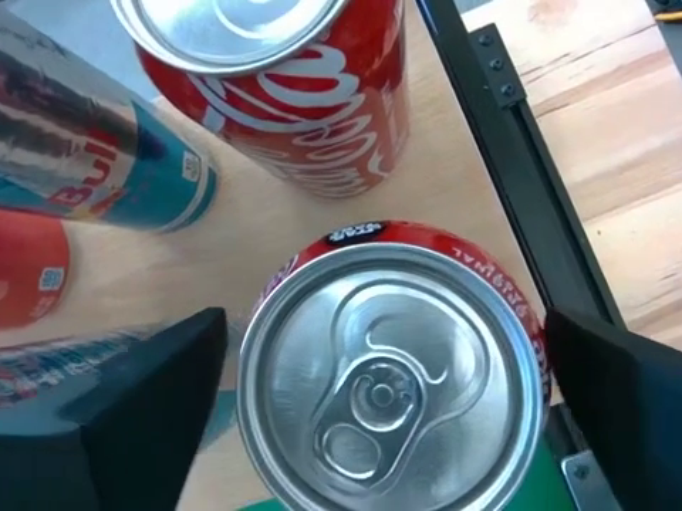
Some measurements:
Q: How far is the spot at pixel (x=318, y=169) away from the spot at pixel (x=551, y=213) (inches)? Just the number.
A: 9
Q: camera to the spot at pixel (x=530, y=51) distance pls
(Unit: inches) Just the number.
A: 13
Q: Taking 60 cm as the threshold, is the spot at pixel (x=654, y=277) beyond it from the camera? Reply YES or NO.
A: NO
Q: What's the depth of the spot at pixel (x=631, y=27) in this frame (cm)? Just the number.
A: 32
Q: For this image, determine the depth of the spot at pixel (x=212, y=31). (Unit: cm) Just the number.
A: 9
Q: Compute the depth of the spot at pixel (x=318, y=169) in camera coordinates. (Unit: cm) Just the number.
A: 14
